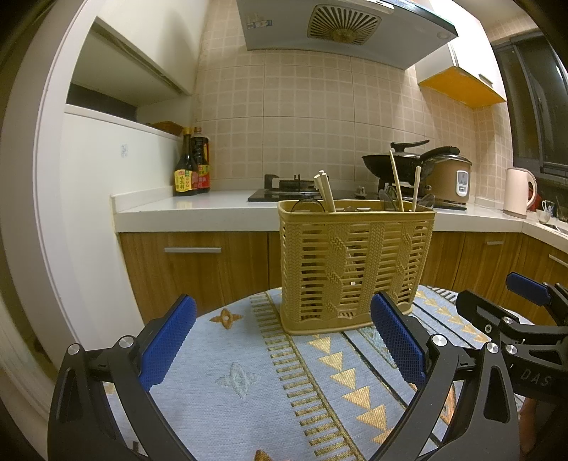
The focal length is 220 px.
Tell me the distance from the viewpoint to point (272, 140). Somewhere near 0.956 meters.
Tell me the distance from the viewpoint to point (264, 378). Somewhere near 0.178 meters.
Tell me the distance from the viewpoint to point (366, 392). Somewhere near 0.154 meters.
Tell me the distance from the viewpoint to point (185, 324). Somewhere near 0.091 meters.
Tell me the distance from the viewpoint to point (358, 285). Somewhere near 0.225 meters.
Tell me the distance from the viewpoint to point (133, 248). Somewhere near 0.463 meters.
